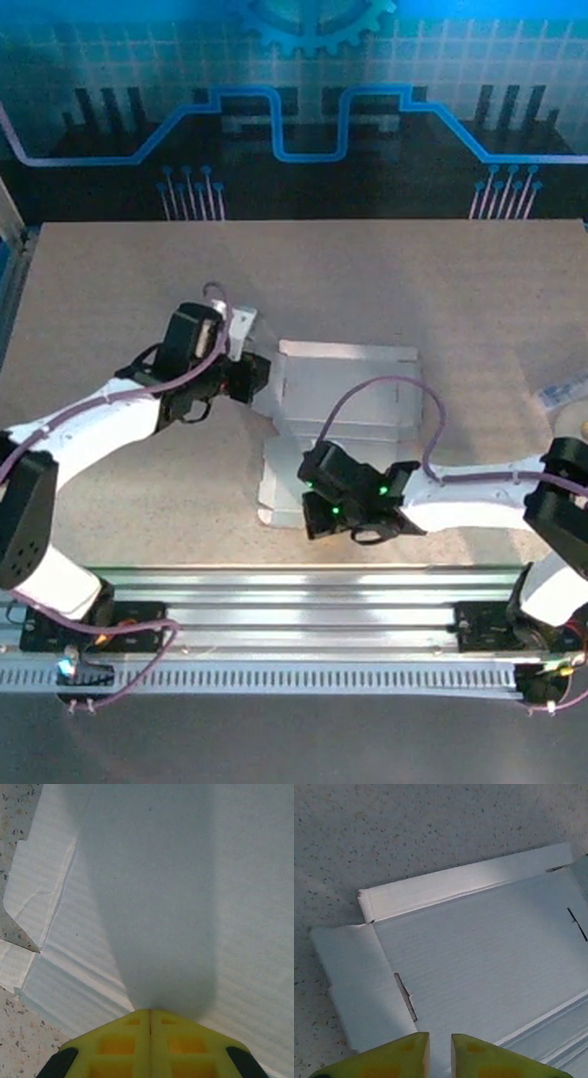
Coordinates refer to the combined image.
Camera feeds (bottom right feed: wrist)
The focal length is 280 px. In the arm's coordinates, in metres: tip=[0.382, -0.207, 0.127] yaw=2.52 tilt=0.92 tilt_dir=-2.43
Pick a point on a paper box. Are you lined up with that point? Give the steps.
Paper box: pixel (493, 961)
Spot straight below the gripper: (391, 1057)
Gap right in the image ≈ 0.082 m
Gap up in the image ≈ 0.081 m
Image right, in the arm's axes = (cos(yaw), sin(yaw)) = (cos(2.52), sin(2.52)) = (-0.813, 0.582)
Image up, in the arm's axes = (-sin(yaw), cos(yaw)) = (-0.582, -0.813)
Move = gap right × image right + gap up × image up = 0.082 × (-0.813, 0.582) + 0.081 × (-0.582, -0.813) = (-0.114, -0.018) m
New position = tip + move = (0.382, -0.207) + (-0.114, -0.018) = (0.268, -0.225) m
Length of the move = √((-0.114)² + (-0.018)²) = 0.115 m
Lined up (within 0.02 m)? 0.115 ≥ 0.02, so no
